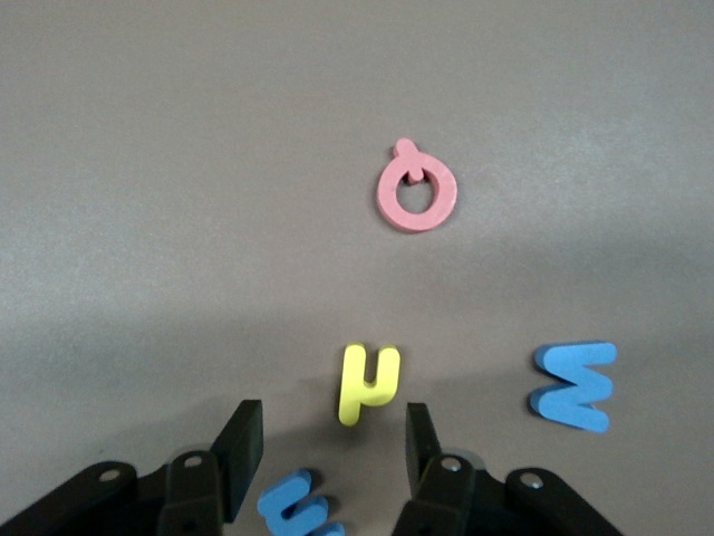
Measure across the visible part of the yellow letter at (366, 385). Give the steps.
True span ≈ 2.4 cm
Endpoints: (341, 383), (397, 388)
Apparent span = √((397 − 341)² + (388 − 383)²) = 56 px
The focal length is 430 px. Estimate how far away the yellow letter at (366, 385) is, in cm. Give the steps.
Depth = focal length × true span / apparent span = 430 × 2.4 / 56 = 18.4 cm
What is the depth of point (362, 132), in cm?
18.6
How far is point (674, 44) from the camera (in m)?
0.189
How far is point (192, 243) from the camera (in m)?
0.184
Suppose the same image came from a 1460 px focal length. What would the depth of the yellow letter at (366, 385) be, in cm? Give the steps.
Depth = focal length × true span / apparent span = 1460 × 2.4 / 56 = 62.6 cm
